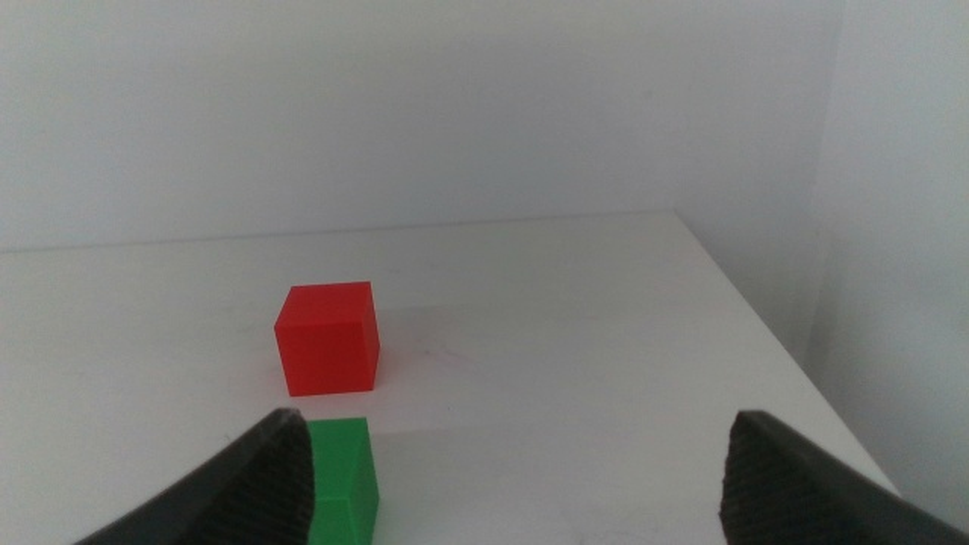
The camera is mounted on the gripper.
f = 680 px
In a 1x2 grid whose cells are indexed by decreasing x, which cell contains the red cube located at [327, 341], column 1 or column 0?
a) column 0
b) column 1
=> b
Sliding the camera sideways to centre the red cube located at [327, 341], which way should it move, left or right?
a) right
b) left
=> b
